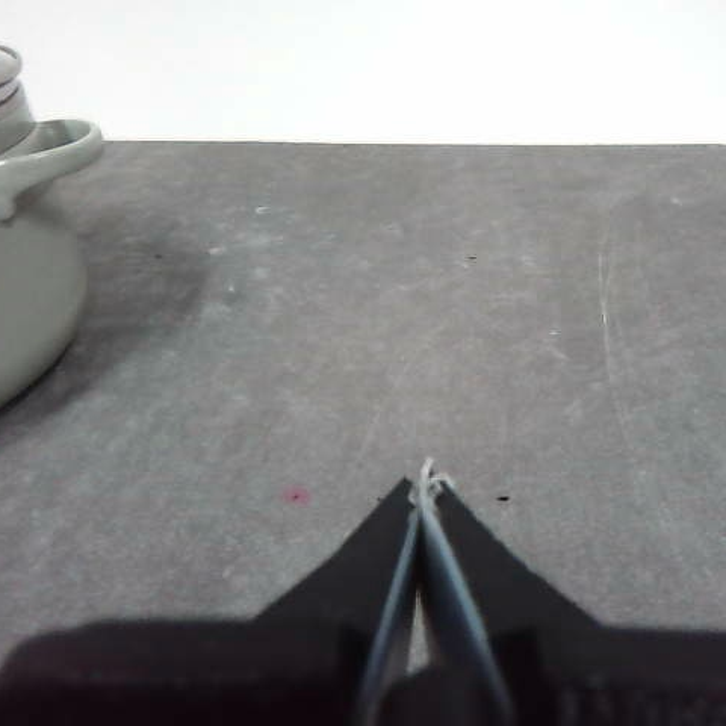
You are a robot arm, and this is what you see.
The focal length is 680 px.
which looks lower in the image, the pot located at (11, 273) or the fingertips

the fingertips

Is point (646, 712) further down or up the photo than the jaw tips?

down

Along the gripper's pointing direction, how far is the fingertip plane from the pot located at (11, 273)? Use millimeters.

194mm

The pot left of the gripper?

yep

